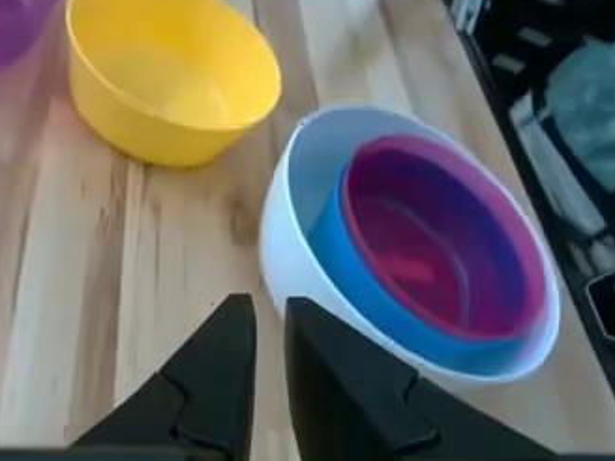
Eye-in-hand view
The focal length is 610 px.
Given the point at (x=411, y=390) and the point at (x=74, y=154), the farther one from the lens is the point at (x=74, y=154).
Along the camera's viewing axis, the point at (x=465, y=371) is 12 in out.
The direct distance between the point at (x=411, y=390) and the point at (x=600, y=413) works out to 16 in.
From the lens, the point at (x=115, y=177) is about 12 in away.
